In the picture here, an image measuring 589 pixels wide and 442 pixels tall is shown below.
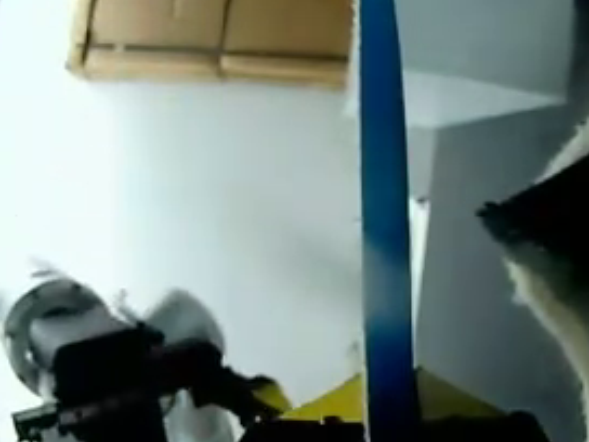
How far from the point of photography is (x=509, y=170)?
1.220 ft

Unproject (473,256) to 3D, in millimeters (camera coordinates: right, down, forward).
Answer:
(185, 38, 453)

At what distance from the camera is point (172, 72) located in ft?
4.729

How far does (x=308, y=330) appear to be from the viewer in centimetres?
160.0

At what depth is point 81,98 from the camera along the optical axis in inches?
61.82

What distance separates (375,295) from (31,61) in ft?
6.475

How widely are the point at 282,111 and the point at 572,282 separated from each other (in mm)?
1488

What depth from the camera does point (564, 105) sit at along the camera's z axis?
27.5 centimetres

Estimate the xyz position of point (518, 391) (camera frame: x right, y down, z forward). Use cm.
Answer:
(16.9, 13.7, 31.2)

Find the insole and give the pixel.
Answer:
(373, 128)

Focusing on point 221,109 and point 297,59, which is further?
point 221,109

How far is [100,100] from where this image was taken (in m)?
1.564

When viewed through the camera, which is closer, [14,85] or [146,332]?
[146,332]

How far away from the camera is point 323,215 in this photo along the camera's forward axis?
5.059ft

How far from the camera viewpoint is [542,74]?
269 millimetres

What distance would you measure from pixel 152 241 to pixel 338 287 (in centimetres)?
68.1

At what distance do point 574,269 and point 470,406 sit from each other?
1.36 inches

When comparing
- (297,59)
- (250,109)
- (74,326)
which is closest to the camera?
(74,326)
